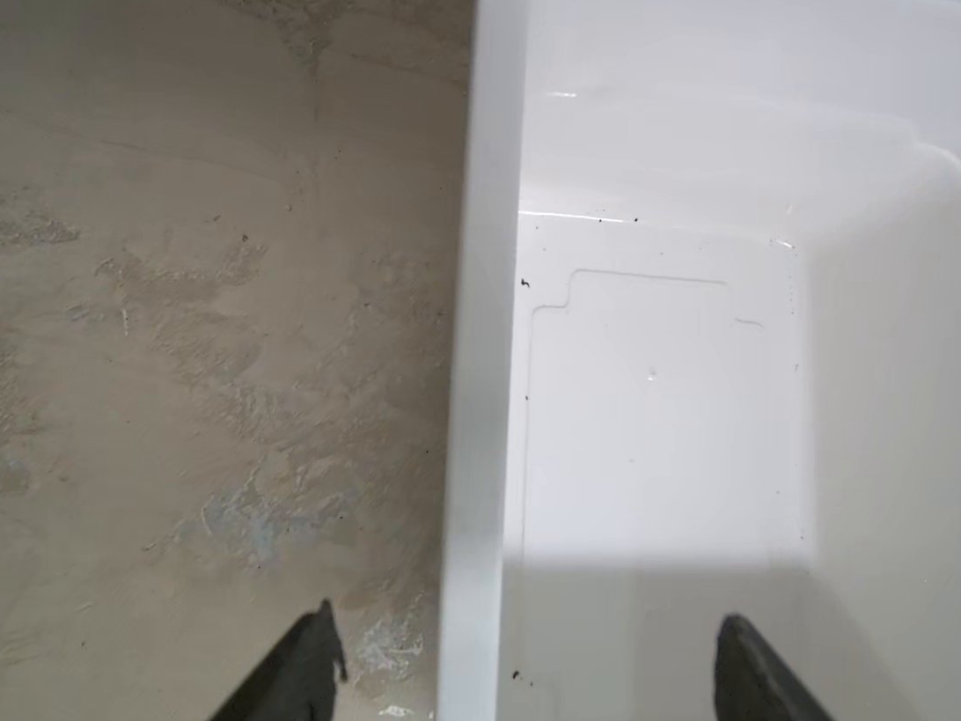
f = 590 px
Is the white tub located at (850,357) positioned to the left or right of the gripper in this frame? right
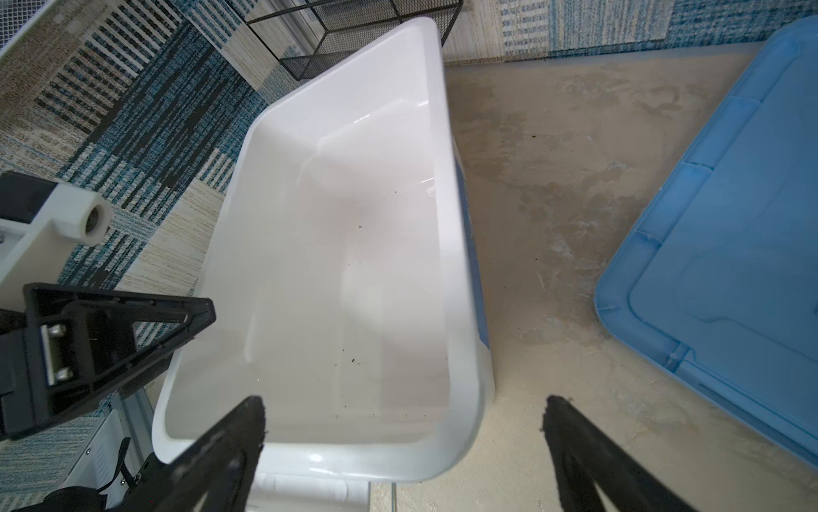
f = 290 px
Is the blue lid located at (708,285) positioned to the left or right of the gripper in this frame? right
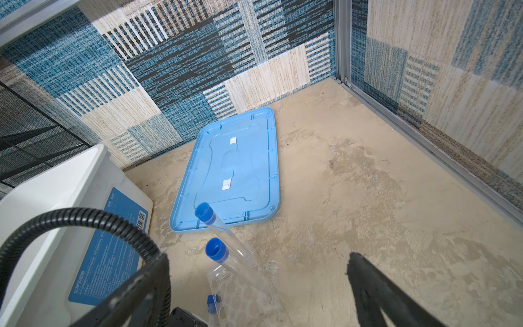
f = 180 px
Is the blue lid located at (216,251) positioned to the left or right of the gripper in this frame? left
